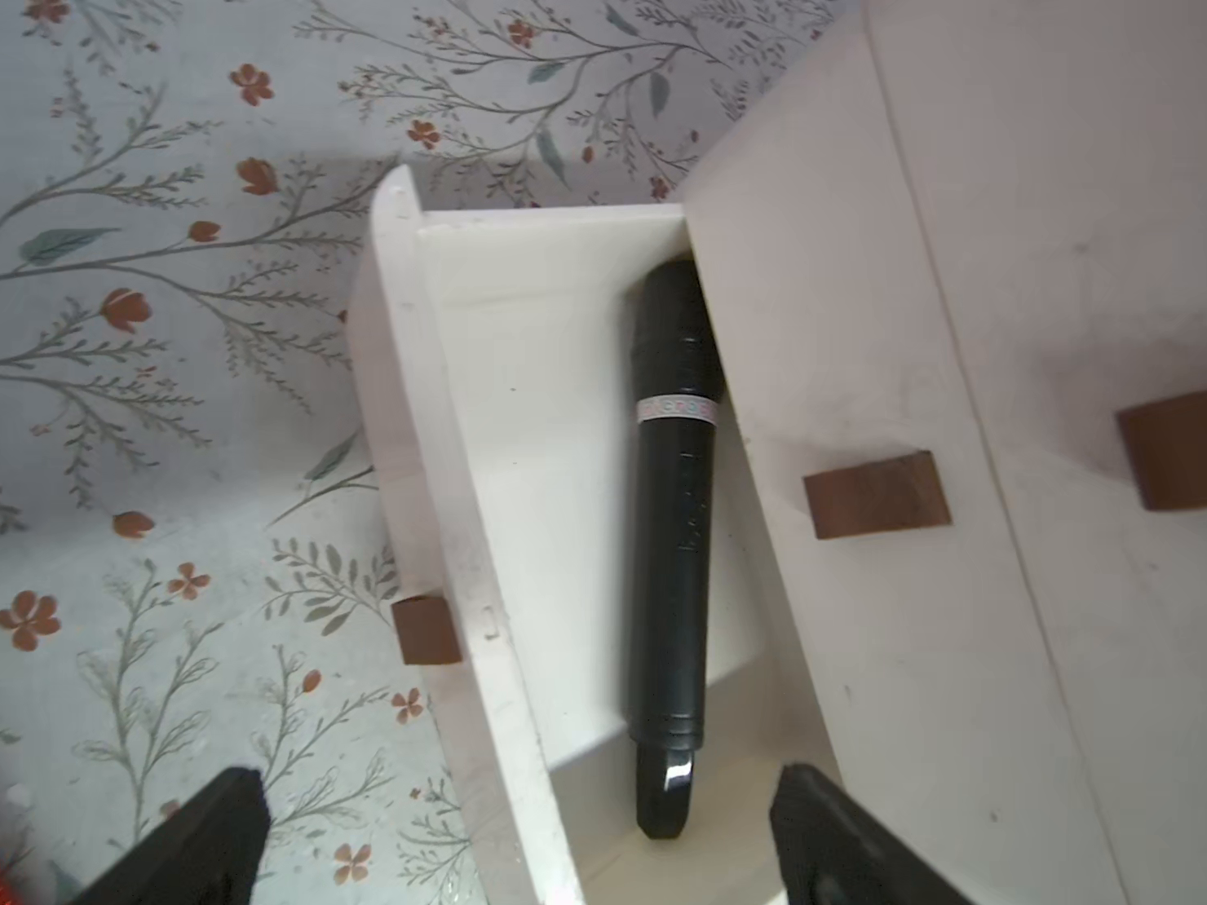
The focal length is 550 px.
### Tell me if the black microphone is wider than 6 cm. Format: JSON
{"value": false}

